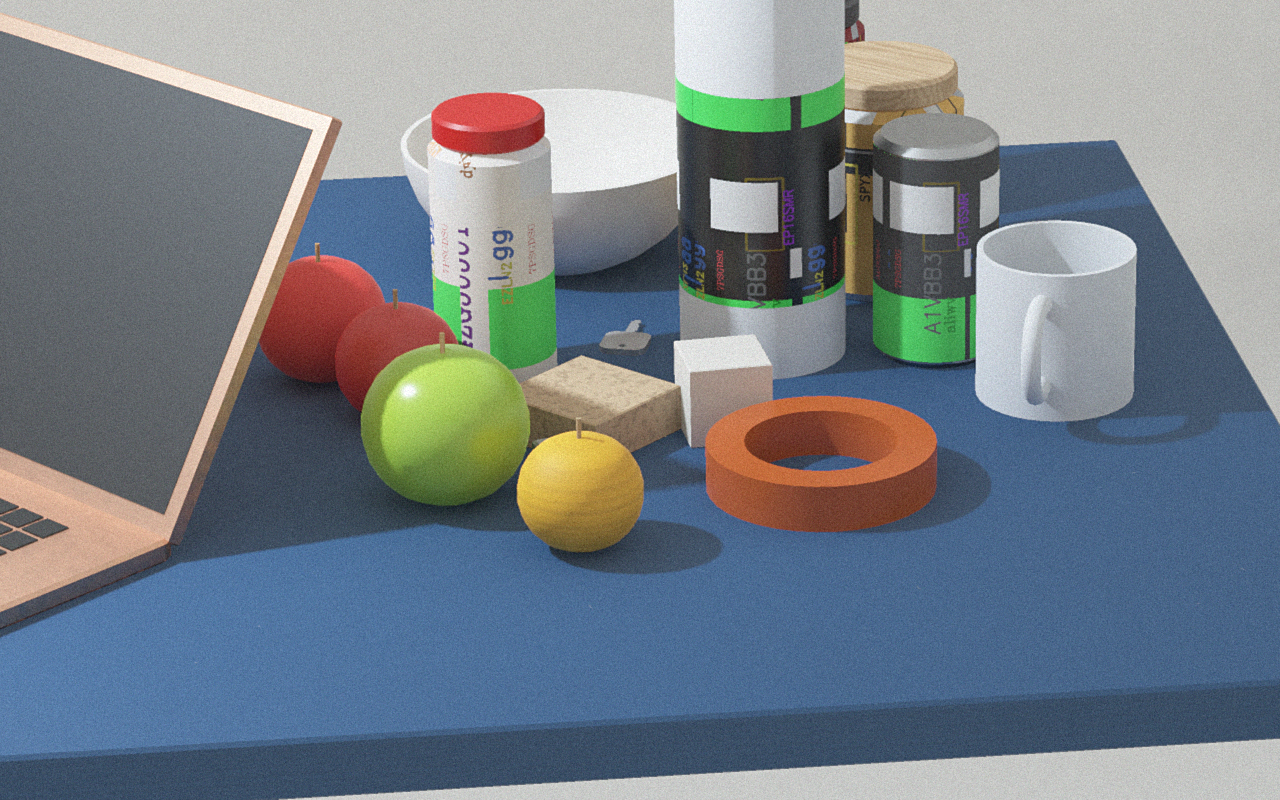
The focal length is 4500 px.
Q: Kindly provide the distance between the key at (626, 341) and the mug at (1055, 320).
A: roughly 0.8 ft
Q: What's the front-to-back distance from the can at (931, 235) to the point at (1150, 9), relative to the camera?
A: 11.7 ft, approximately.
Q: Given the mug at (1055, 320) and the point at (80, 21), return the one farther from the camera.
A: The point at (80, 21), I'd say.
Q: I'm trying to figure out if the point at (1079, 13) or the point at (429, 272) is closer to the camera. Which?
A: The point at (429, 272) is in front.
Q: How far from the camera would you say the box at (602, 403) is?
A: Close to 7.4 ft.
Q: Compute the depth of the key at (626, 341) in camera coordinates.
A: 7.9 ft from the camera.
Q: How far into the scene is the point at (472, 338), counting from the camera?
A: Somewhere near 7.6 ft.
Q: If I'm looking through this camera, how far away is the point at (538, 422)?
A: The depth is 7.4 ft.
